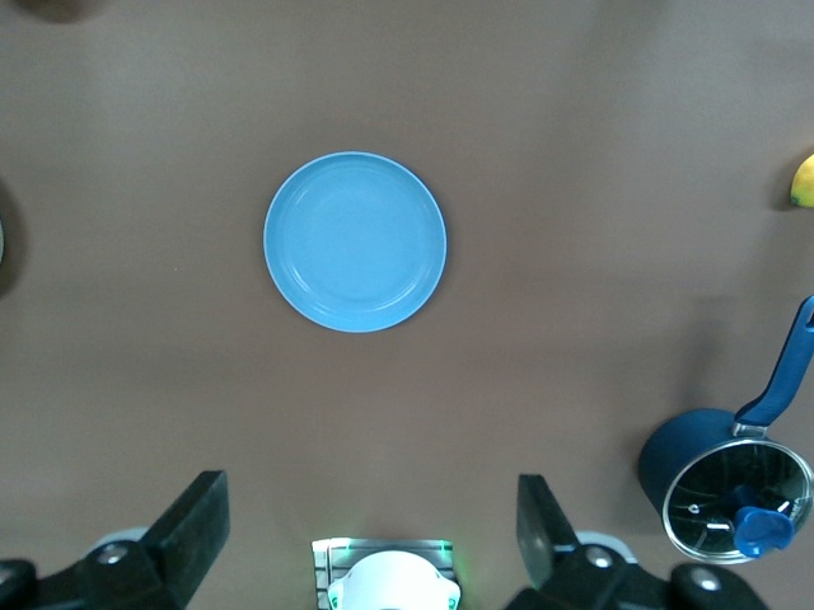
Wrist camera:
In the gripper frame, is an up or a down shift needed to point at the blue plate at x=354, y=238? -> up
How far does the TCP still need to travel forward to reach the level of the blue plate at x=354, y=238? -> 41 cm
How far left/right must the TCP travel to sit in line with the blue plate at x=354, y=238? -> left 5 cm
